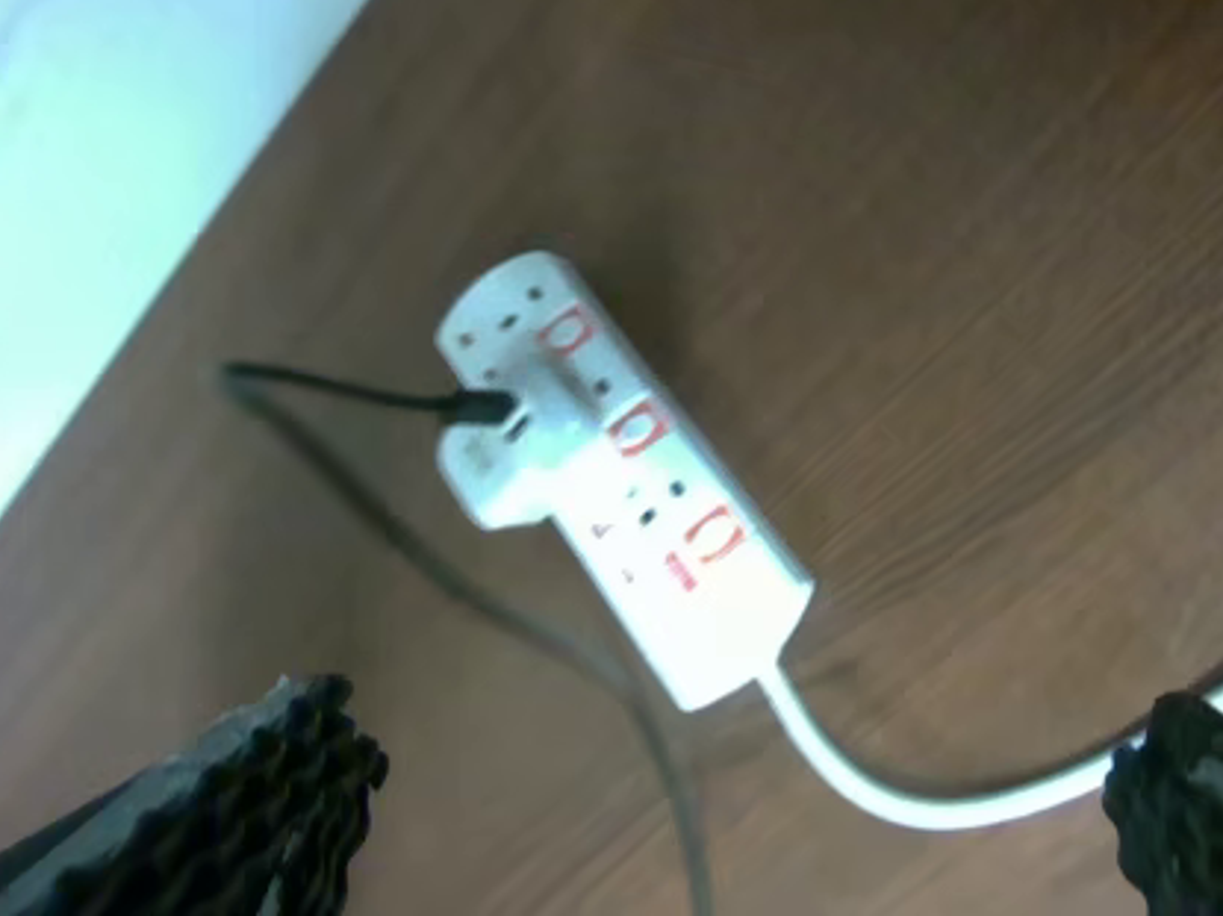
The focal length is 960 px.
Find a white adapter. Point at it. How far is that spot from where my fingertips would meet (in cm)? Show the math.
Where the fingertips would meet: at (752, 734), depth ≈ 9.5 cm
White adapter: at (596, 460), depth ≈ 38.8 cm
Ahead = object depth - fingertip depth = 38.8 - 9.5 = 29.3 cm
Right of the fingertips ≈ -6.4 cm
Down from the fingertips ≈ -0.3 cm
Straight-line distance = √(ahead² + right² + down²) = √(29.3² + (-6.4)² + (-0.3)²) = 30.0 cm
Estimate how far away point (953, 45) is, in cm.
37.2
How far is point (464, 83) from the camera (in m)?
0.478
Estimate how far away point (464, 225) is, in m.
0.468
